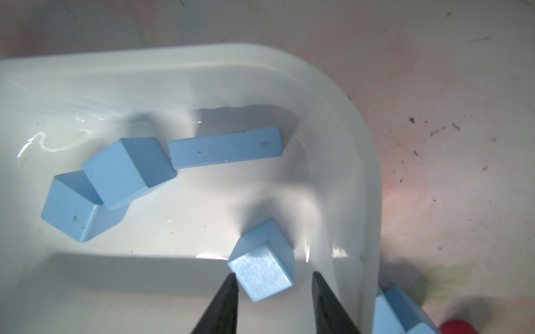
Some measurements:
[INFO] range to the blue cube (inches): 4
